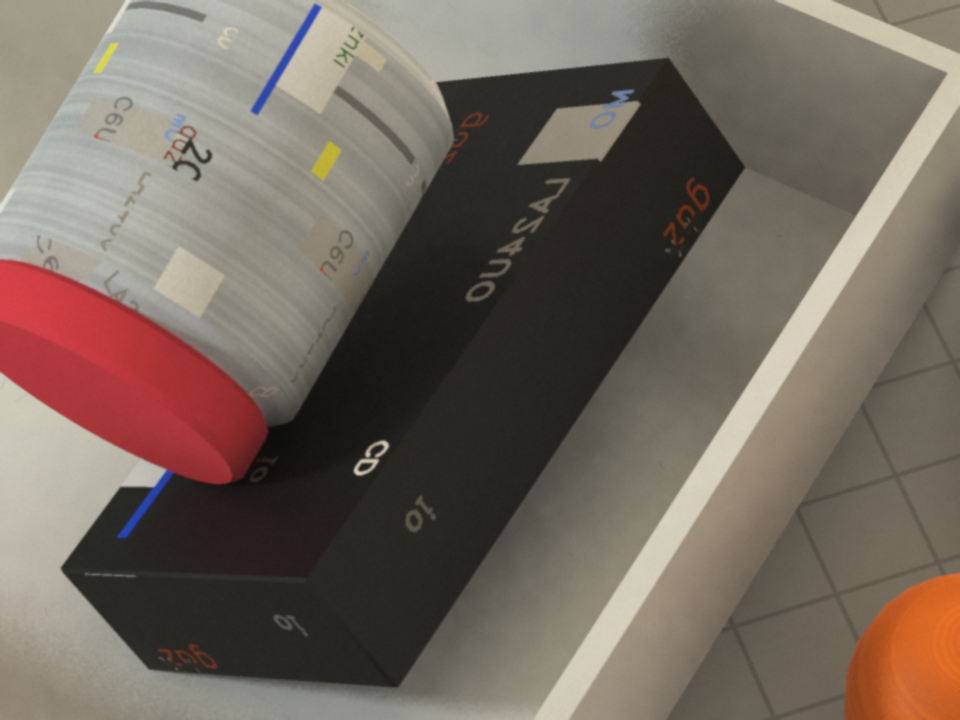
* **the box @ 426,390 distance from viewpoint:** 86 cm
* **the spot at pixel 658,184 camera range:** 90 cm
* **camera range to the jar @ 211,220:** 83 cm
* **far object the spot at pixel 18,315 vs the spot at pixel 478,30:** the spot at pixel 478,30
